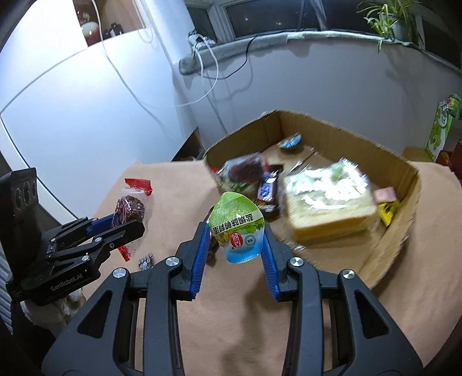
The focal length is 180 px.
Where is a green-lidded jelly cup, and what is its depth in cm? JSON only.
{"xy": [237, 228], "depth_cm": 11.0}
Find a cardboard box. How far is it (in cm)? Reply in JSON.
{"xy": [341, 130], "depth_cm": 20.8}
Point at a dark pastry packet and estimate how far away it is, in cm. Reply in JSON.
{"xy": [245, 168], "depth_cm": 22.3}
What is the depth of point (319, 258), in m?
0.16
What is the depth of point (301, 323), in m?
0.04
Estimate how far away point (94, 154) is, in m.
0.36
